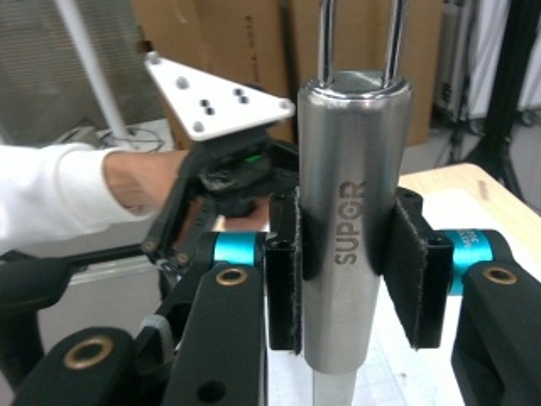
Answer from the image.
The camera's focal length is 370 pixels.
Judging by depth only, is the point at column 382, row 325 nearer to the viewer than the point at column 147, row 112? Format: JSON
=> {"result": true}
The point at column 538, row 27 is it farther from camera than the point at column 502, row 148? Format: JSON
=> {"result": false}
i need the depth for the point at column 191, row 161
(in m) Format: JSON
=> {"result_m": 0.24}
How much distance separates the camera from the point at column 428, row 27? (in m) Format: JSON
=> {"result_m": 1.72}
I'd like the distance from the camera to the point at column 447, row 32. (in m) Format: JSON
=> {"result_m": 1.93}
